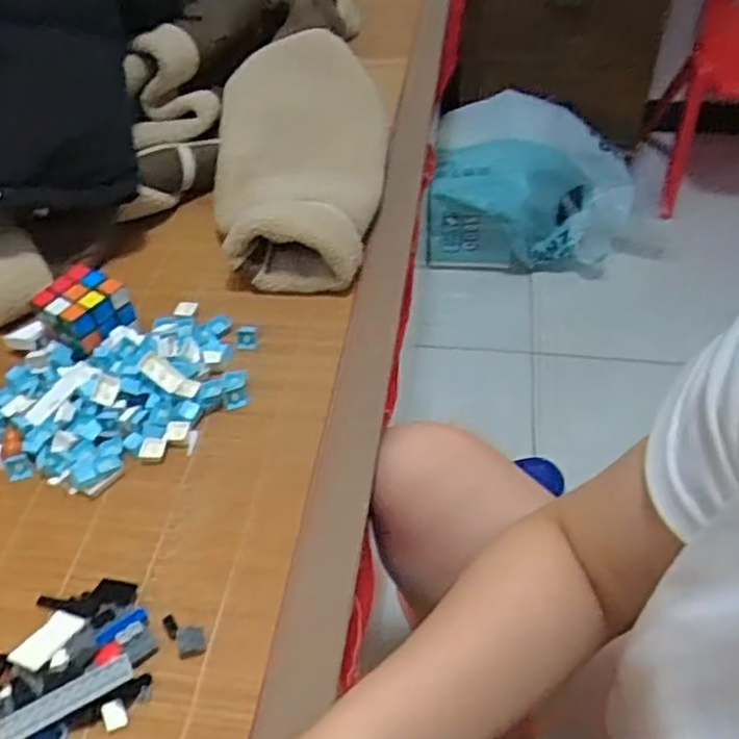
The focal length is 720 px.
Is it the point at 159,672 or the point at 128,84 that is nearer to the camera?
the point at 159,672

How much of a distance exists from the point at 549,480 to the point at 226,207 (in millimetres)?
642

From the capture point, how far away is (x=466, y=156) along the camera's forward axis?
4.799 feet

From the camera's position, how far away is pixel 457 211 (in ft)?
4.540

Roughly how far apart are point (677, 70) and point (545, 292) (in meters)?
0.583

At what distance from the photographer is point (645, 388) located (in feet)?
4.336

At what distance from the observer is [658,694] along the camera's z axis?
31.2 cm

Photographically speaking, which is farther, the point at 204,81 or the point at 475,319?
the point at 475,319

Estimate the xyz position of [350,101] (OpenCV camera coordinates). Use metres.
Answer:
(-0.024, -0.336, 0.904)

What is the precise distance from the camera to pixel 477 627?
0.358 m

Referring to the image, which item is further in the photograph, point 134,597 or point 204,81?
point 204,81

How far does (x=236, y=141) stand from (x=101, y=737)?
2.074 ft

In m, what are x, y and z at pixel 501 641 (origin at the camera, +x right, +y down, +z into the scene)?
(0.066, 0.137, 0.364)

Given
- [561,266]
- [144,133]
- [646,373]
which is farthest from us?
[561,266]

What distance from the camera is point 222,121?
86.2 cm

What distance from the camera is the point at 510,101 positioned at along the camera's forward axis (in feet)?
5.021

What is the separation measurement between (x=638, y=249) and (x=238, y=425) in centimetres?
117.3

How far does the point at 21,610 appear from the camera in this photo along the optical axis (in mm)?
496

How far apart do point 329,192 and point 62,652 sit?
50.3 centimetres

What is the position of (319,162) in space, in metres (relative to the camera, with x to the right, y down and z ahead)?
(-0.057, -0.232, 0.810)

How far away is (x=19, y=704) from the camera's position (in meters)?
0.437

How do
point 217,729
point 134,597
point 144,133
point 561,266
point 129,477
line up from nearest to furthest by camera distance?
1. point 217,729
2. point 134,597
3. point 129,477
4. point 144,133
5. point 561,266

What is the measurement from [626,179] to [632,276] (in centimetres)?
23.9
